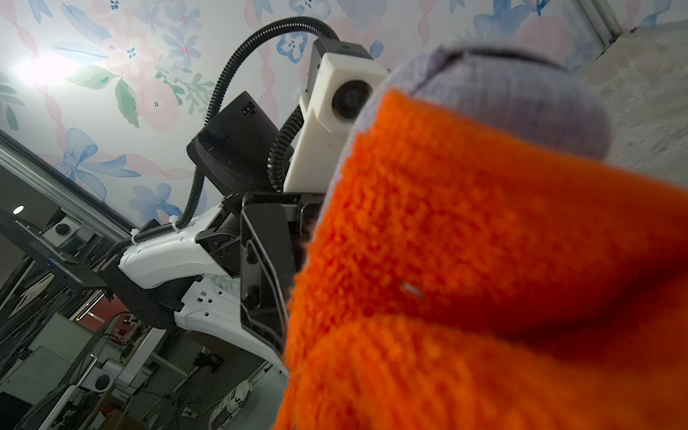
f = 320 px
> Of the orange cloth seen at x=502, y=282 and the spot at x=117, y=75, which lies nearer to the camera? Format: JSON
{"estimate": "orange cloth seen at x=502, y=282"}
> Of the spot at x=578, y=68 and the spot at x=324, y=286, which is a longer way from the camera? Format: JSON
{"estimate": "spot at x=578, y=68"}
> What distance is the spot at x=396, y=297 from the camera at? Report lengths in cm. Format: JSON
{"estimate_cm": 5.8}
